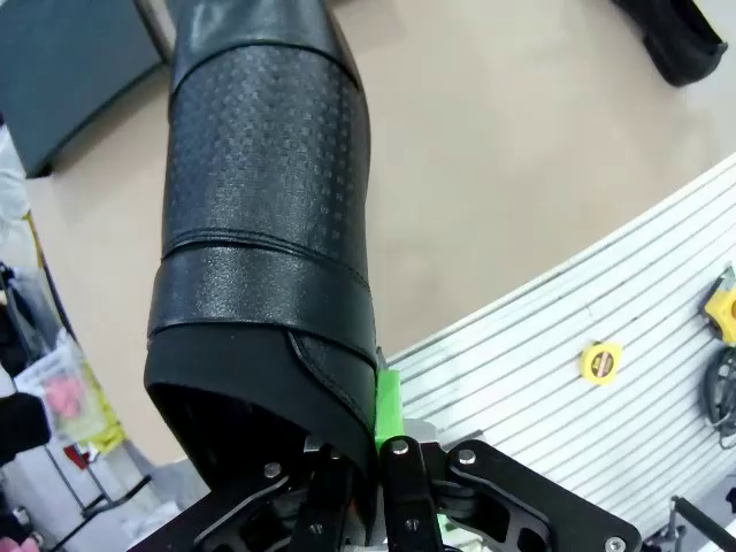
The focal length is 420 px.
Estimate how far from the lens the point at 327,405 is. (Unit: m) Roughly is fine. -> It's roughly 0.10 m from the lens.
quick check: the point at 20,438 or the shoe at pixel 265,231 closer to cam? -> It's the shoe at pixel 265,231.
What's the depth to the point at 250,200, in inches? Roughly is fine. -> 4 in or so.
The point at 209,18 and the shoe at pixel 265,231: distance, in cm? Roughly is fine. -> Straight line: 8 cm.
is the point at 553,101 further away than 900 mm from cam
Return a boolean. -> false
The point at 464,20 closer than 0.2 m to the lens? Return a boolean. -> false
